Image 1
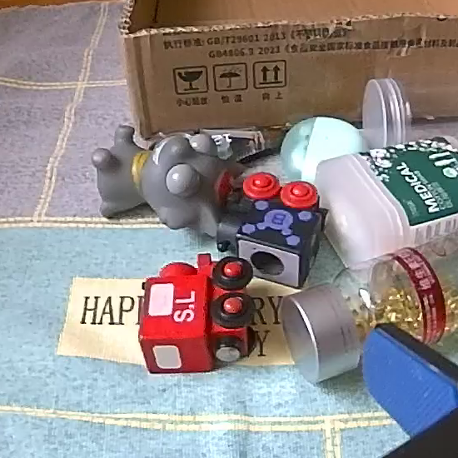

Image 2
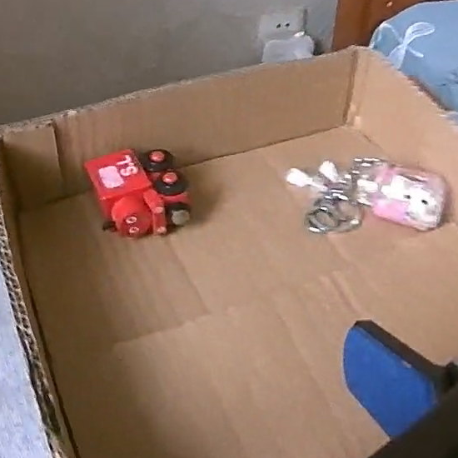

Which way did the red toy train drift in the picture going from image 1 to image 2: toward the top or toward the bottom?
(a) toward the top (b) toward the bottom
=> (a) toward the top
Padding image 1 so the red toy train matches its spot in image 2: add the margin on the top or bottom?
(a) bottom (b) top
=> (a) bottom
